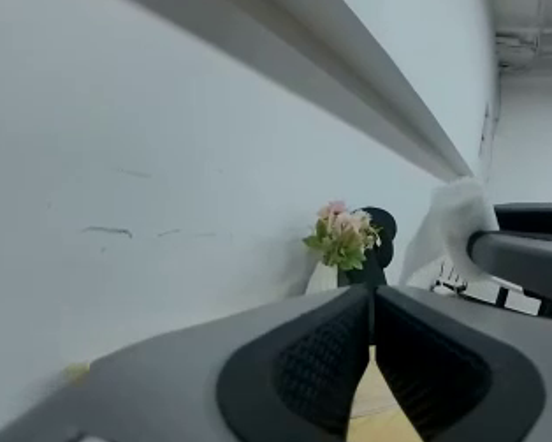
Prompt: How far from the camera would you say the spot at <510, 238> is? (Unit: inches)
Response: 4.8 in

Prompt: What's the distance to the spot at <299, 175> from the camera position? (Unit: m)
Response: 0.760 m

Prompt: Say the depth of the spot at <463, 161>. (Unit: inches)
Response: 66.6 in

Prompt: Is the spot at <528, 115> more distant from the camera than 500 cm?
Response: no

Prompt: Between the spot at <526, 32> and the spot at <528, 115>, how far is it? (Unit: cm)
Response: 135.5 cm

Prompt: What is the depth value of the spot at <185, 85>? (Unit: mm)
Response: 482 mm

